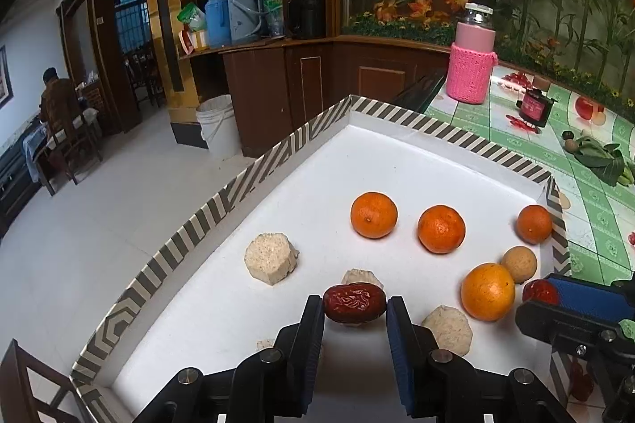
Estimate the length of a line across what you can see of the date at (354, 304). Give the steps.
True size ≈ 1.8 cm
Edges: (352, 283), (357, 323)
Size in pixels = √((357 - 352)² + (323 - 283)²) = 40 px
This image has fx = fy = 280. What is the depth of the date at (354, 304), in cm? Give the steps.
Distance = focal length × true size / size in pixels = 280 × 1.8 / 40 = 12.6 cm
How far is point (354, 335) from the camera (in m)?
0.144
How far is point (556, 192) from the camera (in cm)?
19.8
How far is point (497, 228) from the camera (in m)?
0.206
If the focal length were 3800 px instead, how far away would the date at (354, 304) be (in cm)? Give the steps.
Distance = focal length × true size / size in pixels = 3800 × 1.8 / 40 = 171.0 cm
